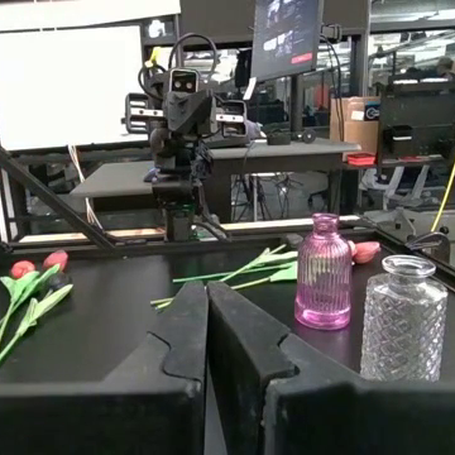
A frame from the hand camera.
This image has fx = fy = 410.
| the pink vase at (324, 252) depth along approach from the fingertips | 319 millimeters. |
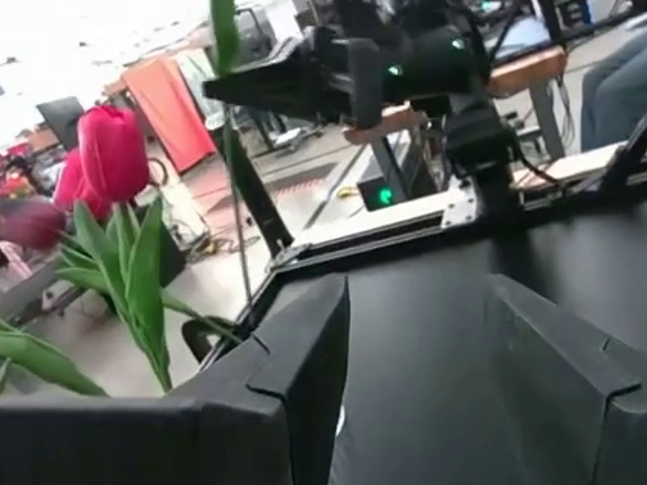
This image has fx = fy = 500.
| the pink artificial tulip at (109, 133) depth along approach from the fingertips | 135 millimeters. |
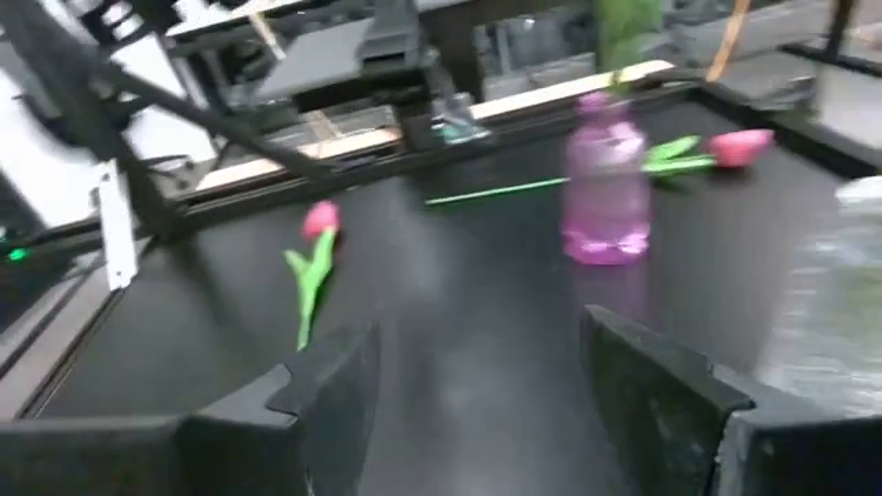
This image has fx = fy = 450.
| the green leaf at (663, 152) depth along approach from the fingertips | 368 millimeters. |
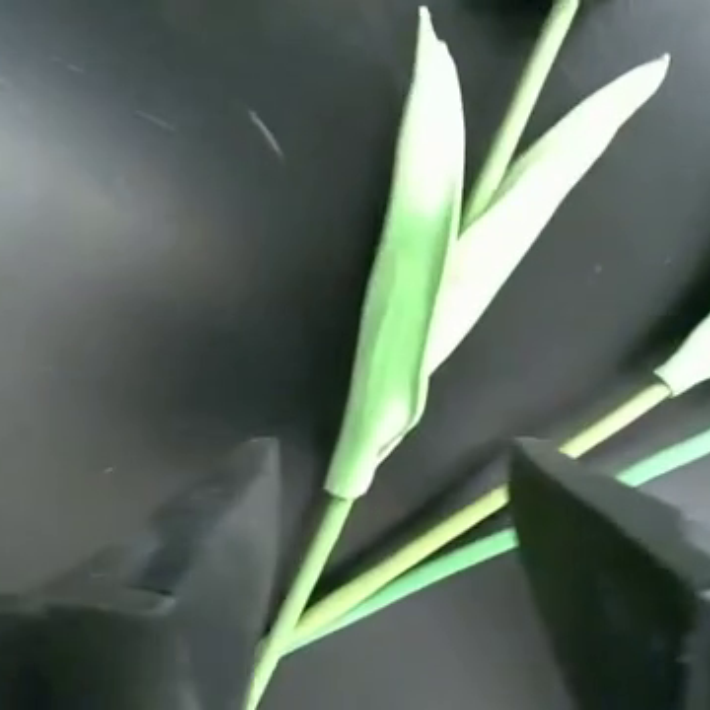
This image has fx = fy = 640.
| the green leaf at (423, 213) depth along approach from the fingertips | 31 millimeters. |
